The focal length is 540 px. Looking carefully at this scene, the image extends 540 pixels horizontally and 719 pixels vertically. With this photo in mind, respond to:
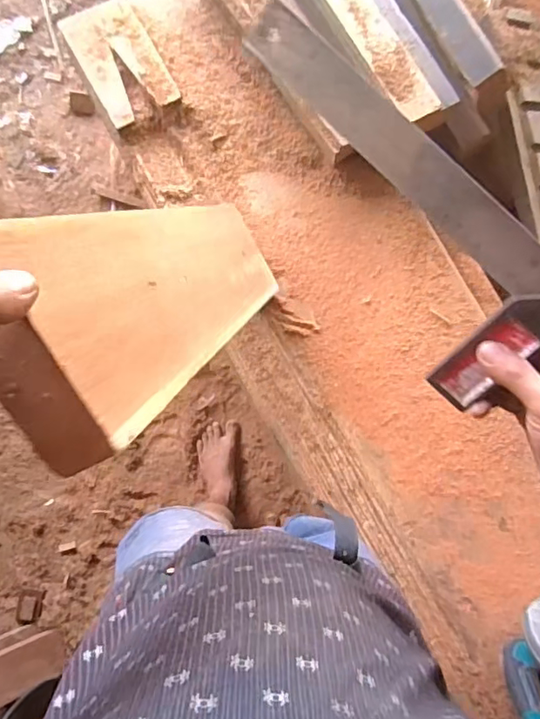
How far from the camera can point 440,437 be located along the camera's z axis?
805 millimetres

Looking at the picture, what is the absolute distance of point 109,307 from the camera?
1.182 ft

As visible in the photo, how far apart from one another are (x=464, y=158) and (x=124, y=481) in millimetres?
1070

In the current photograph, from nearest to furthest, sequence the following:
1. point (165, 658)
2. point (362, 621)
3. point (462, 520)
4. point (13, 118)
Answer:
1. point (165, 658)
2. point (362, 621)
3. point (462, 520)
4. point (13, 118)

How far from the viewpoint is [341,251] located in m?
0.864

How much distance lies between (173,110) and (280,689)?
85.0 cm

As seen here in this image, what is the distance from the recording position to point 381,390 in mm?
821

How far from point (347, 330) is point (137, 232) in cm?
45.8

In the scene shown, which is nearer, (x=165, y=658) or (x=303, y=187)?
(x=165, y=658)

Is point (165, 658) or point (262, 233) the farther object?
point (262, 233)

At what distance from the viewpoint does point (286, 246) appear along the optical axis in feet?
2.827

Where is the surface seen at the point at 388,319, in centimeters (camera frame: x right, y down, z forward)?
(18.3, -6.0, 83.7)

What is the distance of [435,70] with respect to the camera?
0.807 m

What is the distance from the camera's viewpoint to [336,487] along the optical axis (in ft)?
2.589

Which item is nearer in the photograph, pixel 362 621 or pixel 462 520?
pixel 362 621

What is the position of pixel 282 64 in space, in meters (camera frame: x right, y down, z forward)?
(0.009, -0.205, 0.394)

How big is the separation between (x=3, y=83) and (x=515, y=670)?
5.908 feet

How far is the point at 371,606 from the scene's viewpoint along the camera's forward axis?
422 mm

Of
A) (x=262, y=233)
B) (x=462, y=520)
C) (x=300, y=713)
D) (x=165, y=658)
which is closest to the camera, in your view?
(x=300, y=713)

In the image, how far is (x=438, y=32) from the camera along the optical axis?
33.03 inches

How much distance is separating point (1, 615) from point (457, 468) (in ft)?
3.989

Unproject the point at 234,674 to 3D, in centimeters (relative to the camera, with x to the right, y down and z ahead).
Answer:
(-2.0, 17.8, 29.3)

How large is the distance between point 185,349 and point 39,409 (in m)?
0.154
